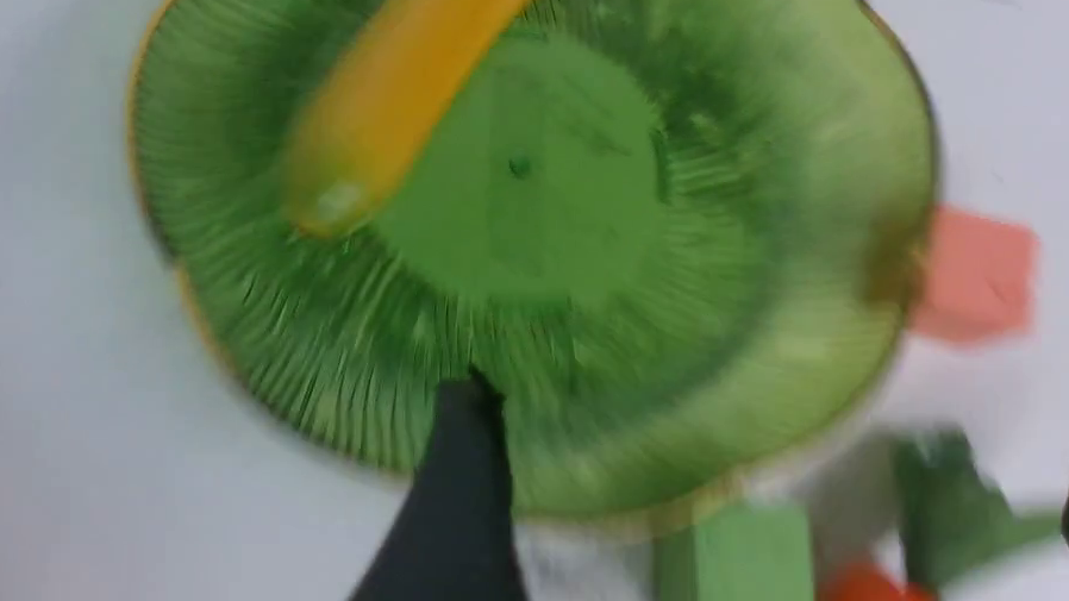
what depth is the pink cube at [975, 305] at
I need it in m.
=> 0.328 m
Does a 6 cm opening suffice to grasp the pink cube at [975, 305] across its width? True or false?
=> true
